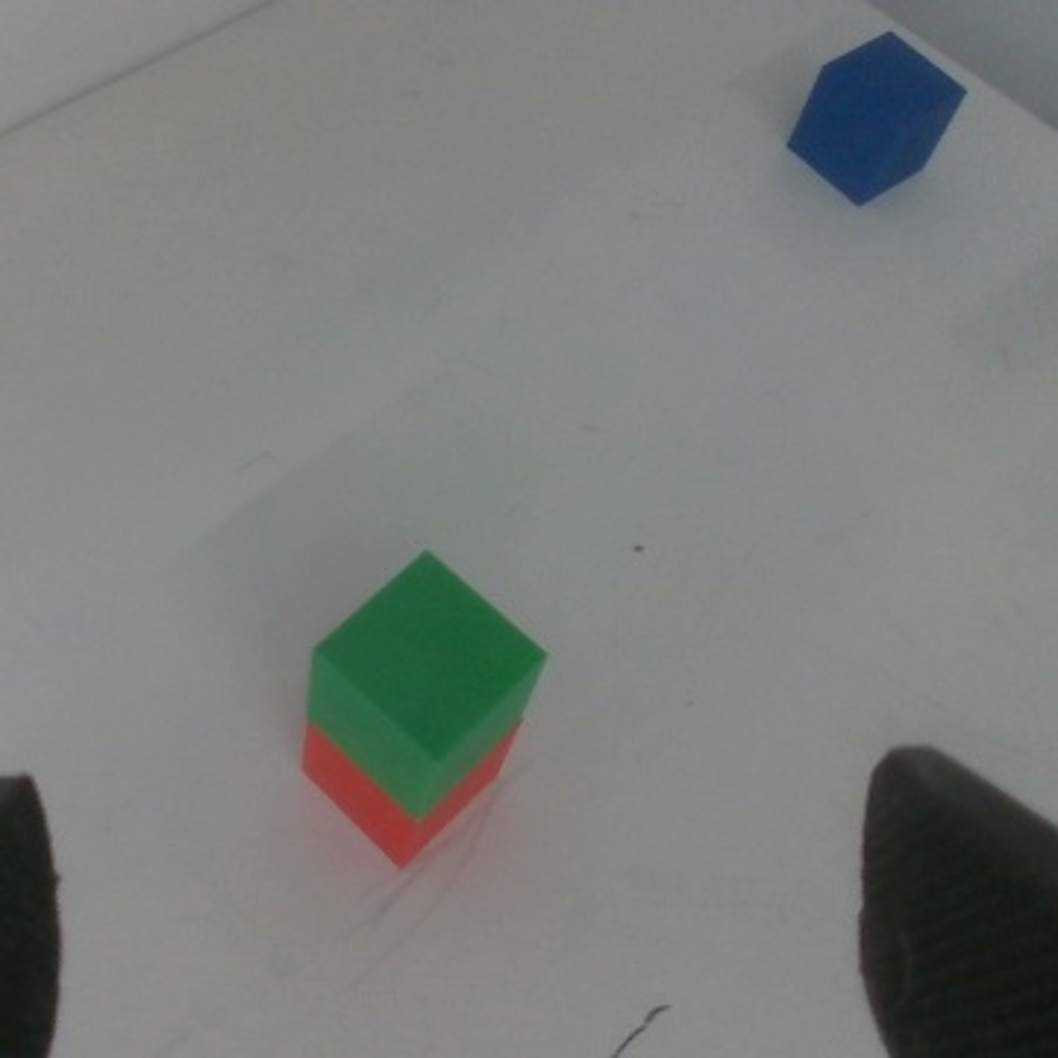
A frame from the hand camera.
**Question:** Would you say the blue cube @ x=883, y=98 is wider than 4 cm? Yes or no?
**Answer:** yes

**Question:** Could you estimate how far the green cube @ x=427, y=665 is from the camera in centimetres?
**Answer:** 37.5

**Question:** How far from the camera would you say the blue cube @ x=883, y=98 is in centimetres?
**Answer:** 63.6

